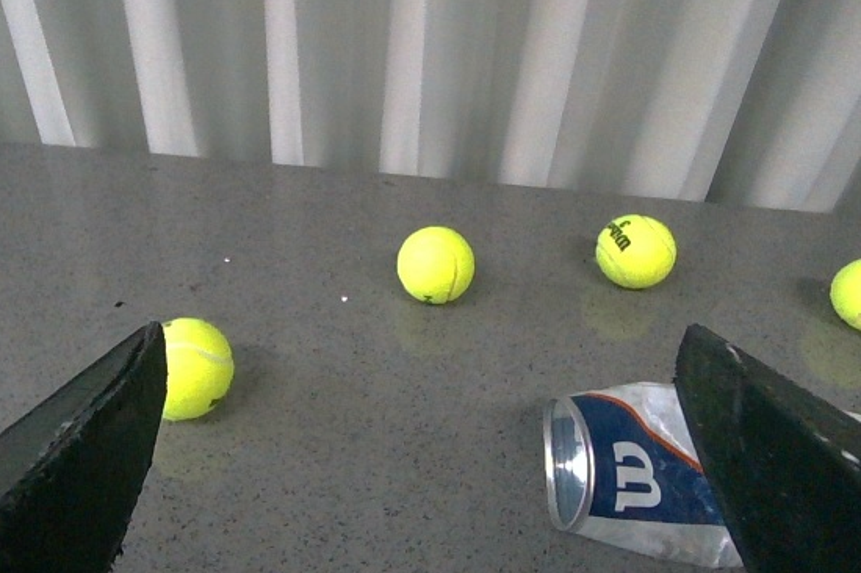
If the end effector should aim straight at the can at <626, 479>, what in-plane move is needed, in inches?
5.7 in to the right, 9.3 in down

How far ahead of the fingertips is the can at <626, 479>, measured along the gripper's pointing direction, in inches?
about 6.1 in

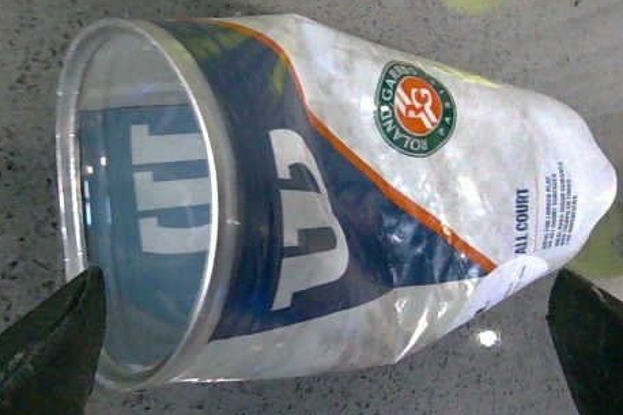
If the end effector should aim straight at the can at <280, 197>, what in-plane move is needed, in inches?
0.3 in to the left, 0.4 in up

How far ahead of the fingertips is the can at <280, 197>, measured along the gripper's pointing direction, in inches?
about 0.7 in

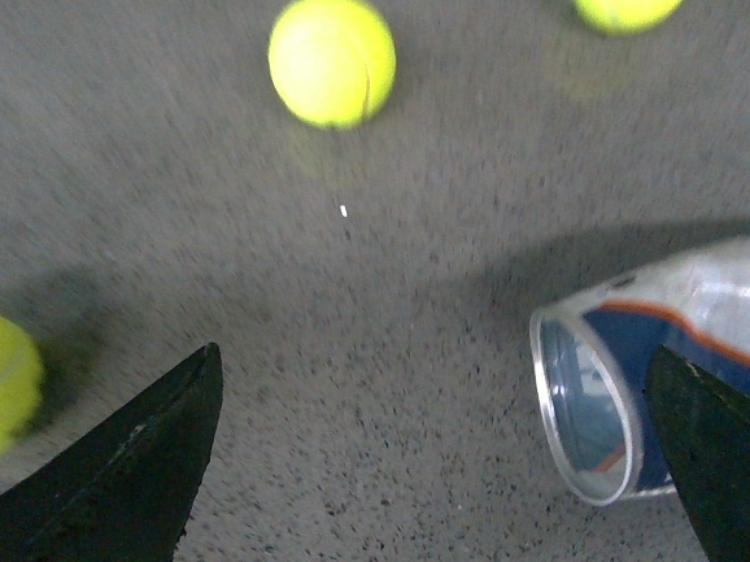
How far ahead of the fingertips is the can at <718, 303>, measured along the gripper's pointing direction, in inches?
about 3.4 in

